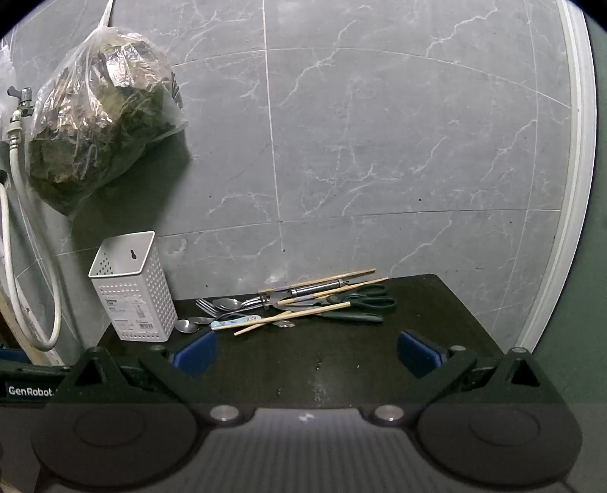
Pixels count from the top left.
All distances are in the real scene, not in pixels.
Please compute the straight-line distance between pixel (x=231, y=314) and pixel (x=484, y=280). Answer: 587 mm
Please compute the straight-line distance between pixel (x=543, y=265) and pixel (x=272, y=66). Answer: 846 mm
Please compute the straight-line distance between pixel (x=494, y=236) and pixel (x=535, y=334). Answer: 427 mm
Where along the depth axis is pixel (x=365, y=217), counting from the camera? Answer: 499 mm
Let me know the depth of pixel (x=535, y=334). Answer: 677 mm
